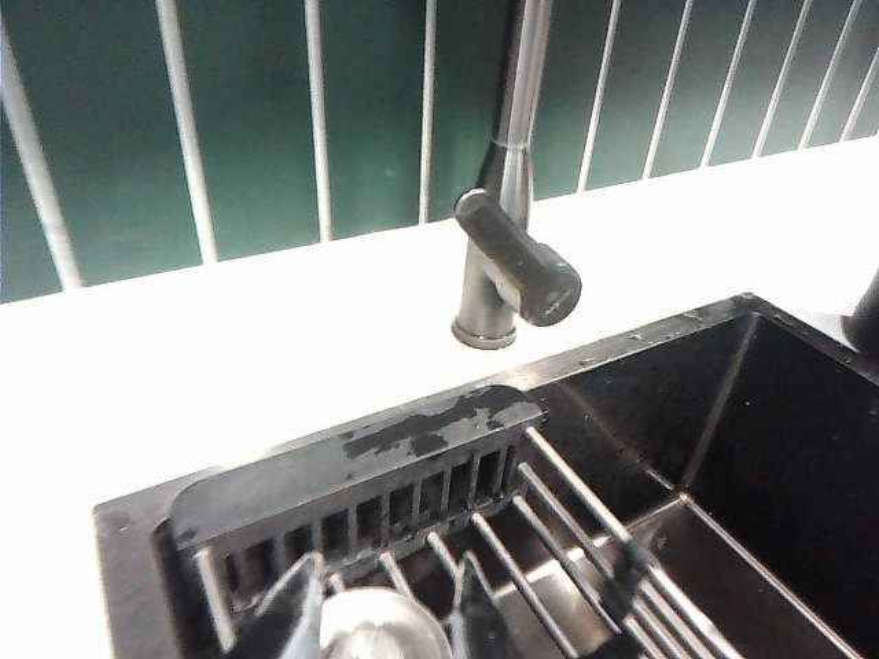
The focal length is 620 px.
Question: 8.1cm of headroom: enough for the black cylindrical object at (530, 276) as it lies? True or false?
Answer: False

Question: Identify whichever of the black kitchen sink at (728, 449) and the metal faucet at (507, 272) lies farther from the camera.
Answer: The black kitchen sink

